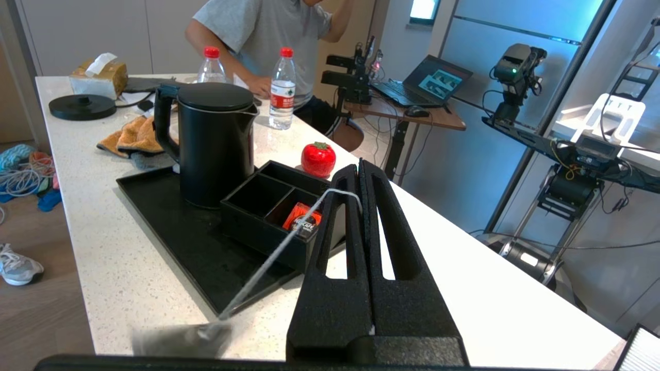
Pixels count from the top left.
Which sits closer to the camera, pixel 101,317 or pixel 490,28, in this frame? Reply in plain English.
I'd say pixel 101,317.
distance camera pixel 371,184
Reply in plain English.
I'd say 111 millimetres.
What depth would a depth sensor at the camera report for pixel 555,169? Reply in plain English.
Depth: 1169 millimetres.
